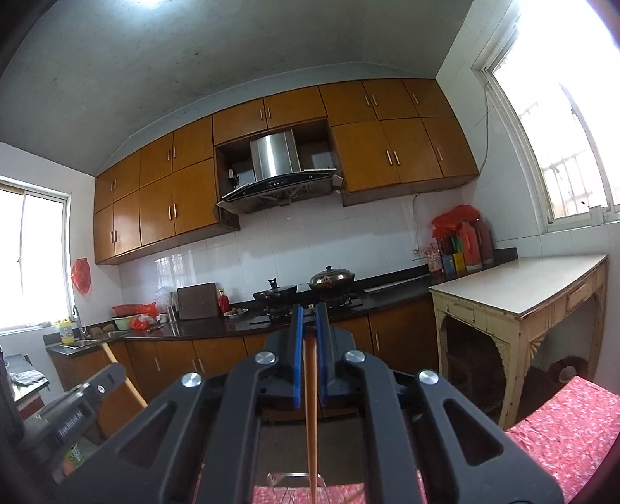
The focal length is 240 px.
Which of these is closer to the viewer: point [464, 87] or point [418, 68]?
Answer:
The closer one is point [464, 87].
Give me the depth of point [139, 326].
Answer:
Its depth is about 1.65 meters.
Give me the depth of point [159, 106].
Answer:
Around 1.50 meters.
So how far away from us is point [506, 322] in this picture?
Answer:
Estimated at 0.53 meters.
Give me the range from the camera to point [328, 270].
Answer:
Point [328, 270] sits about 1.55 meters away.
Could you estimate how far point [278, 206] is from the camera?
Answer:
Roughly 1.90 meters.
